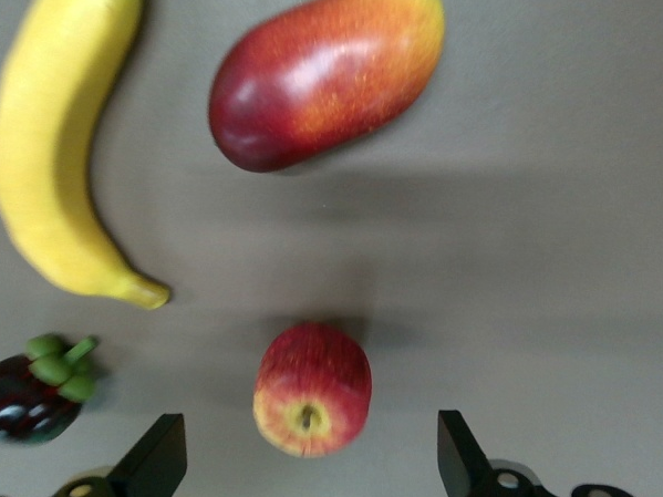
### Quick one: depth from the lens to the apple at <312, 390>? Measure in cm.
The depth is 23.0 centimeters.

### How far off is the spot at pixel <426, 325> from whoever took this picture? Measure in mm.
The camera is 278 millimeters from the spot at pixel <426, 325>.

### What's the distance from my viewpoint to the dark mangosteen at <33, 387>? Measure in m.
That's 0.264 meters.

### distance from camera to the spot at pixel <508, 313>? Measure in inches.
Depth: 10.7 inches.

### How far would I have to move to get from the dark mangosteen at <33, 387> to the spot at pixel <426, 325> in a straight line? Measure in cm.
They're about 24.9 centimeters apart.

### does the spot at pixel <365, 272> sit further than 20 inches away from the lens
nope

